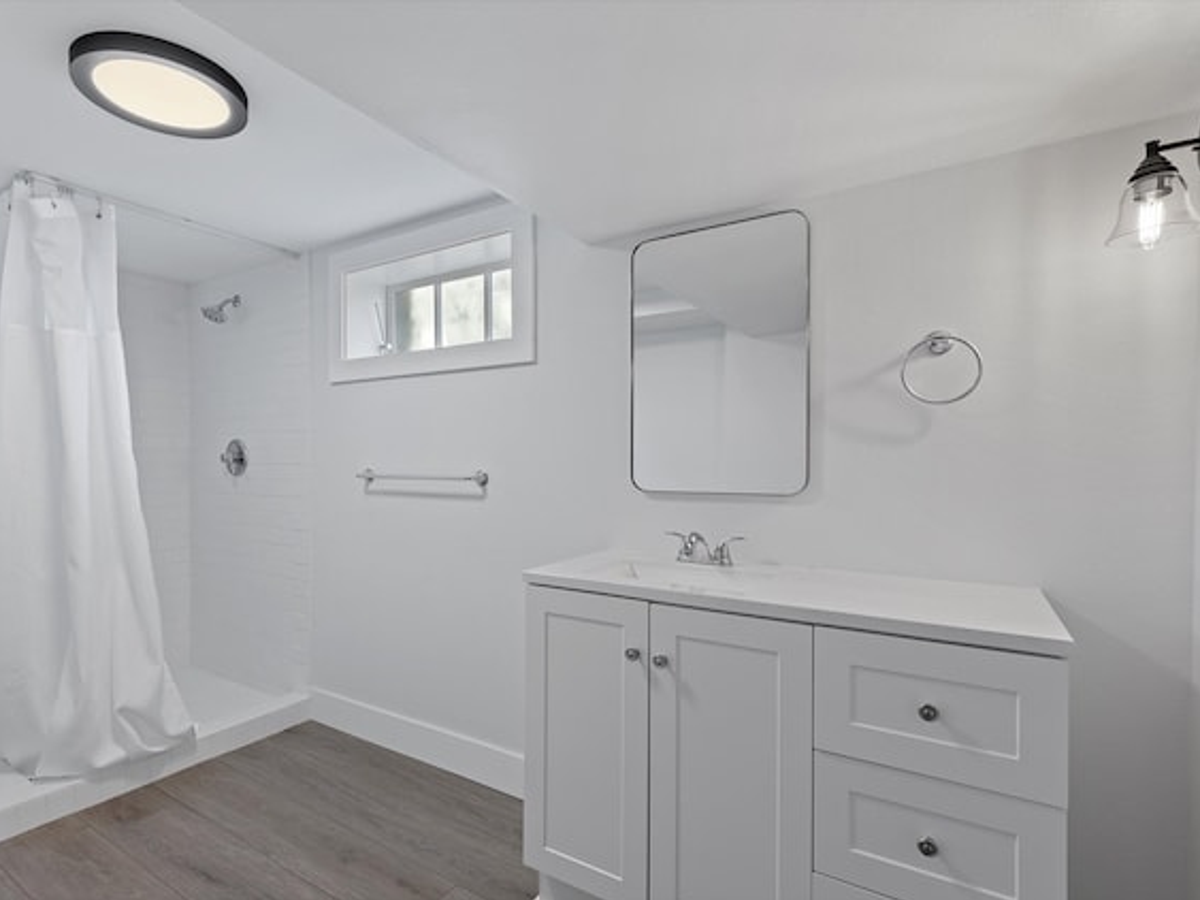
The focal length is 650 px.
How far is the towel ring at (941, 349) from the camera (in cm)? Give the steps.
Edges: (897, 368), (984, 368)
Actual span ≈ 22.4 cm
Apparent span = 984 − 897 = 87 px
Depth = focal length × actual span / apparent span = 650 × 22.4 / 87 = 167.4 cm
